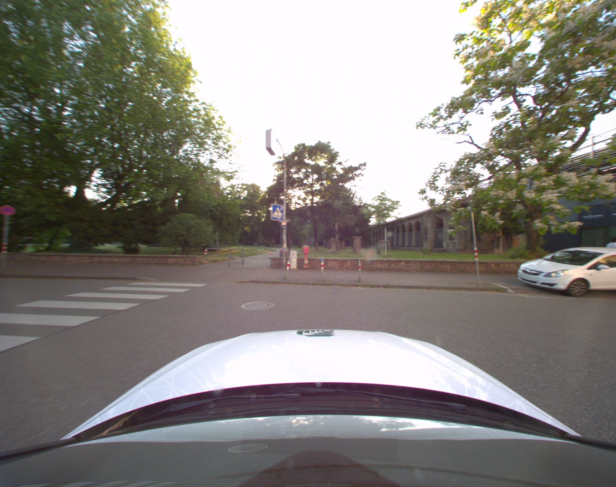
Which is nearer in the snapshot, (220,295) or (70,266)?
(220,295)

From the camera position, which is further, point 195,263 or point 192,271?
point 195,263

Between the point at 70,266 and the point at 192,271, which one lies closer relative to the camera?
the point at 192,271

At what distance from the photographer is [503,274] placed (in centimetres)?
1098

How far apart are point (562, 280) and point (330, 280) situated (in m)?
7.68

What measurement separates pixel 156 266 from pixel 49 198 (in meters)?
8.66

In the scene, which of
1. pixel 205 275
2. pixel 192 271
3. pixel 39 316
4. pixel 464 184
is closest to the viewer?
pixel 39 316

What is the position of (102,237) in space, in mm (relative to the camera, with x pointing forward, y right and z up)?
(16182, -14708, 286)

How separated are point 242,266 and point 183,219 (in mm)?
4815

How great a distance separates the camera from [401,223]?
43.1 meters

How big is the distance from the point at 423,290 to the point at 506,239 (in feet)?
72.7

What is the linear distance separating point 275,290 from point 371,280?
4078 mm

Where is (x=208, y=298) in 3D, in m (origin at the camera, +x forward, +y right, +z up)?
(6.45, -2.92, -1.57)

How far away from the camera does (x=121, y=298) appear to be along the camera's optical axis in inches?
259

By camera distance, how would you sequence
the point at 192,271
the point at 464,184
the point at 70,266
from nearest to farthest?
the point at 464,184 < the point at 192,271 < the point at 70,266

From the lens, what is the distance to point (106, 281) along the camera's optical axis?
32.3ft

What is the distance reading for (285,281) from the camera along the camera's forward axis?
924cm

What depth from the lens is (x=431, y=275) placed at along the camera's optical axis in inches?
422

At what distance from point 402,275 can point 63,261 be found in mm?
19807

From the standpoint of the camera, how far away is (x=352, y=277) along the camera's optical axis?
10229 millimetres

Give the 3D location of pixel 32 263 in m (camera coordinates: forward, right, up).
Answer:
(14.45, -17.54, -1.30)

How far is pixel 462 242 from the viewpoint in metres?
25.3

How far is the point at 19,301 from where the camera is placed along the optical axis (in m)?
6.18
